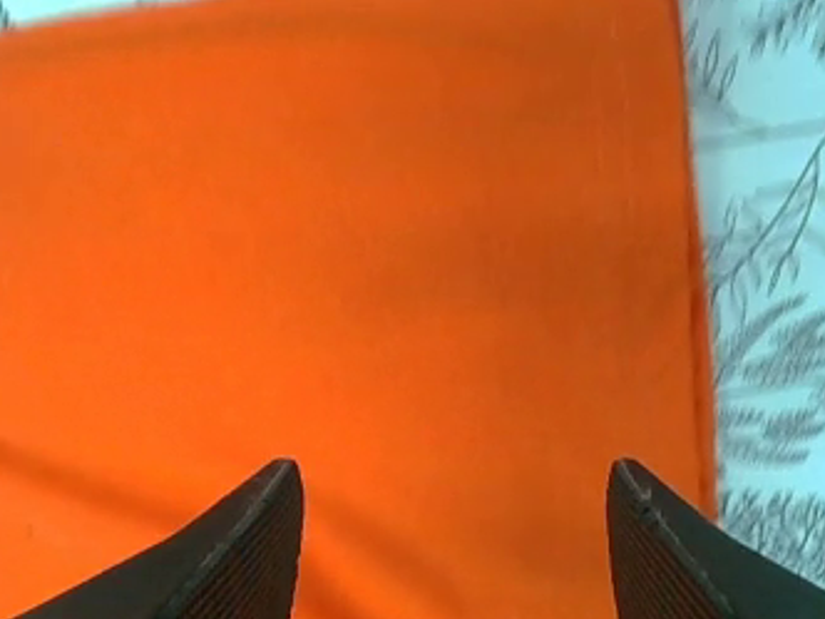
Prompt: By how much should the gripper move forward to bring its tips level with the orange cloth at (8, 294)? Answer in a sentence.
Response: The along-axis distance from the fingertips to the orange cloth at (8, 294) works out to 9.4 centimeters.

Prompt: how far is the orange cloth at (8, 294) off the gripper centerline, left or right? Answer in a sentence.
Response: Centering the tool tip on the orange cloth at (8, 294) calls for a sideways translation of 11.7 centimeters to the left.

